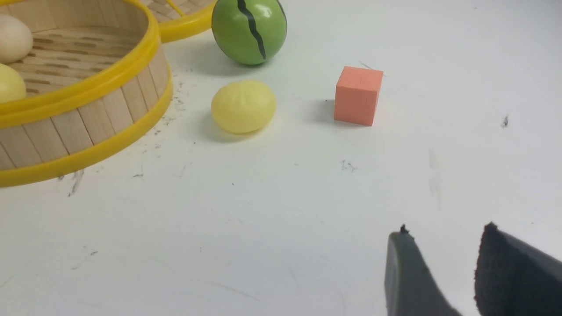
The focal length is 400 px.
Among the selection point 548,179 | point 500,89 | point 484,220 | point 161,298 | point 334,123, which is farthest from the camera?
point 500,89

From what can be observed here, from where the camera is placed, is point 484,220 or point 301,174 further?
point 301,174

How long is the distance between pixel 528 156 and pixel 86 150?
0.34 meters

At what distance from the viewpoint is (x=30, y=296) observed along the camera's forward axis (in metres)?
0.23

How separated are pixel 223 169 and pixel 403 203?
135 mm

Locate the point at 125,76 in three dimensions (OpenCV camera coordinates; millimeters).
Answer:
(-124, -67, 301)

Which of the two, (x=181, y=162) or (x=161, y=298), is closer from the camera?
(x=161, y=298)

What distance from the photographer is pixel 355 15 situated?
506 mm

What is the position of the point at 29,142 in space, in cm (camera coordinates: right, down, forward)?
(-18.3, -1.6, 28.2)

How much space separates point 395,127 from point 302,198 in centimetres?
11.3

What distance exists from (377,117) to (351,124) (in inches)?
0.99

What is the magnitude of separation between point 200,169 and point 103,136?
80 millimetres

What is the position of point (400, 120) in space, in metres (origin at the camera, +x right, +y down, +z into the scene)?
(0.096, -0.039, 0.345)

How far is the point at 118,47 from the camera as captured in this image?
398 mm

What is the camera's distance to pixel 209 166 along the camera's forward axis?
311 millimetres

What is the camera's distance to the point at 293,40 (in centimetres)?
46.1

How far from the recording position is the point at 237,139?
1.095 feet

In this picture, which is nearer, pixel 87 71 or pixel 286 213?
pixel 286 213

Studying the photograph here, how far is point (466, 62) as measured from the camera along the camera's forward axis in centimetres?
41.3

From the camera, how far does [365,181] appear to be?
0.962 ft

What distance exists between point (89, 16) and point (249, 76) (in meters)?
0.18

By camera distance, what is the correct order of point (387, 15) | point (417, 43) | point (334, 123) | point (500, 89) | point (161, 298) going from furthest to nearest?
point (387, 15) → point (417, 43) → point (500, 89) → point (334, 123) → point (161, 298)

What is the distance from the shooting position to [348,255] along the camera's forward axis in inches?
9.71
